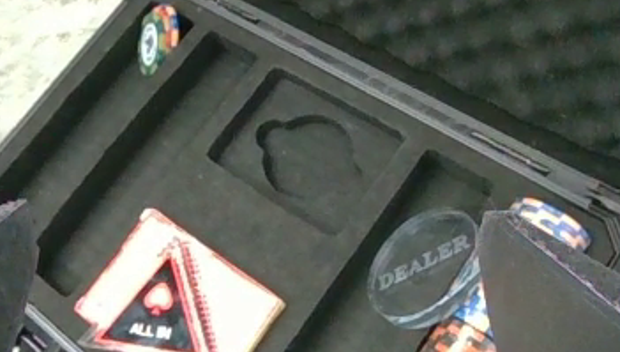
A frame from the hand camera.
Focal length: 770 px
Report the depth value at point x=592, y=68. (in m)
~0.370 m.
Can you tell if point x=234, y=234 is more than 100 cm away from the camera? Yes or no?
No.
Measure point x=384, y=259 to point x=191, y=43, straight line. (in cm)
~17.8 cm.
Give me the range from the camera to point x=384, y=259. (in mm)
~393 mm.
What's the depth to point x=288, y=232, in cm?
~39.7 cm.
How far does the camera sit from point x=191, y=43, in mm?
~461 mm.
